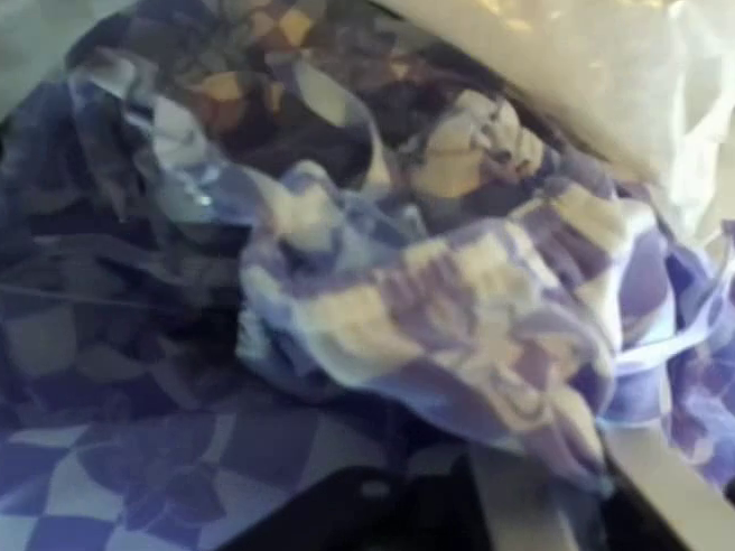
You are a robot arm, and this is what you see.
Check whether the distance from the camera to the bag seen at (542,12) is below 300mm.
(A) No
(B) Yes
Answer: (B) Yes
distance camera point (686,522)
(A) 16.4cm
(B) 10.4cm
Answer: (B) 10.4cm
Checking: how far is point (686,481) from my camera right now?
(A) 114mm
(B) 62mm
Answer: (A) 114mm
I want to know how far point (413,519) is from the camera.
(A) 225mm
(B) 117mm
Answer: (B) 117mm
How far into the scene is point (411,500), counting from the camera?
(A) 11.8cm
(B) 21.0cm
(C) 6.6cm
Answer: (A) 11.8cm
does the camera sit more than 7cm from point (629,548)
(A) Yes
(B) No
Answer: (A) Yes
